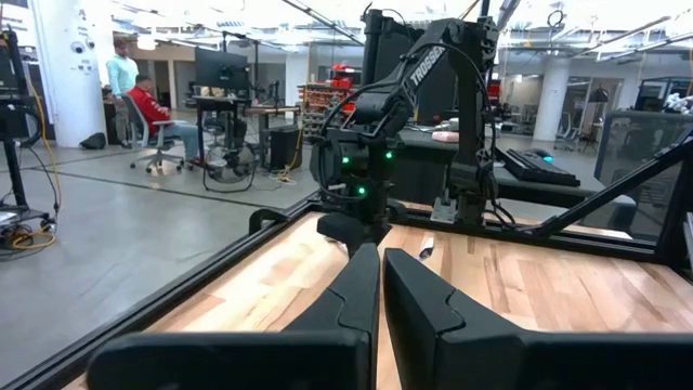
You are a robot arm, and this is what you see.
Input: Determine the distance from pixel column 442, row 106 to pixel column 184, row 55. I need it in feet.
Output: 15.0 feet
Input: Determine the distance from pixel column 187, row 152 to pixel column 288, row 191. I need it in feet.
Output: 3.8 feet
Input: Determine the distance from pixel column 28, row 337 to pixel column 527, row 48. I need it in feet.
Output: 16.2 feet
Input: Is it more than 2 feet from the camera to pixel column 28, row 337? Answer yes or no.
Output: Yes
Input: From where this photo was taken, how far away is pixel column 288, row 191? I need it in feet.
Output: 11.3 feet
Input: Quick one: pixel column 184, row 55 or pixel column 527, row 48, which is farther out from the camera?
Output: Pixel column 184, row 55
